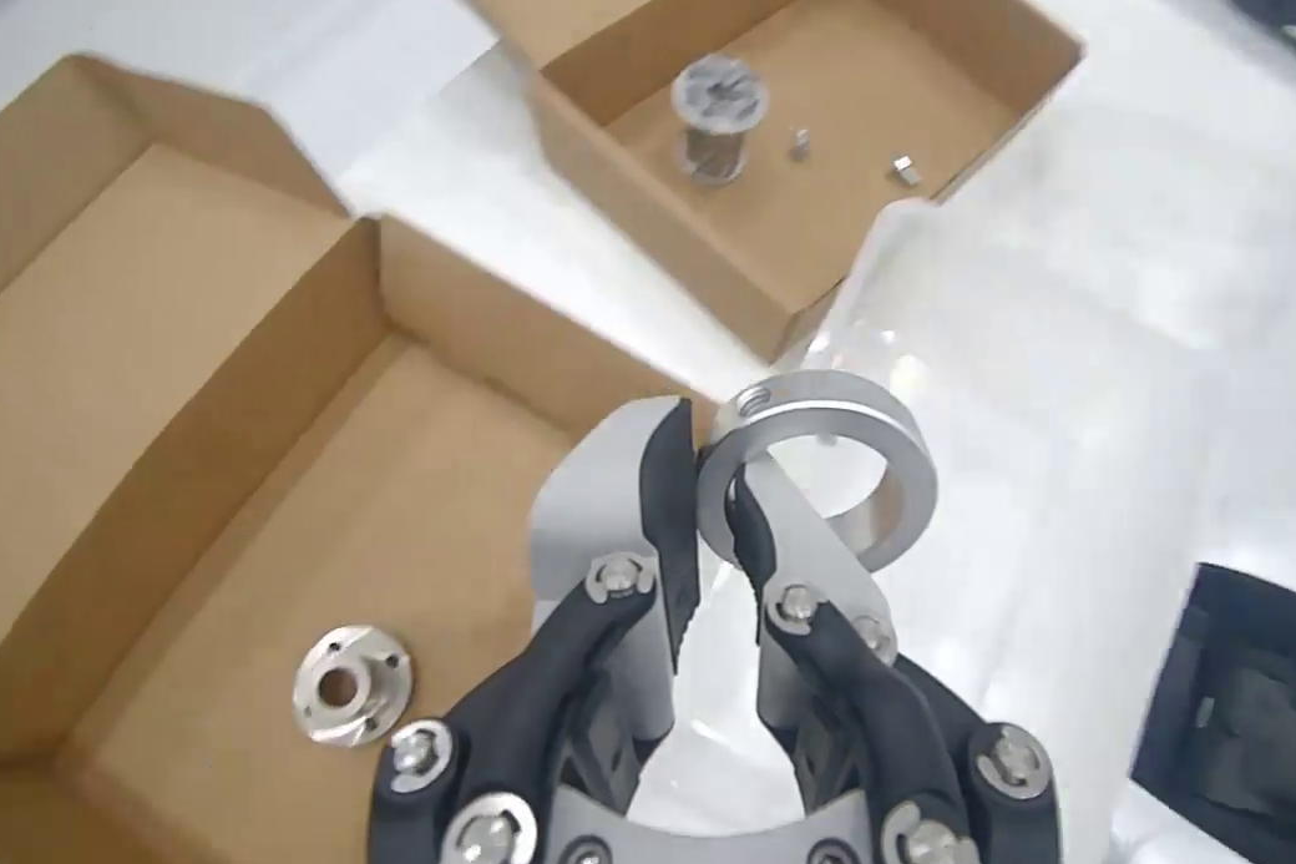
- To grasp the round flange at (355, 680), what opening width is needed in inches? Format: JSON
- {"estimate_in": 2.2}
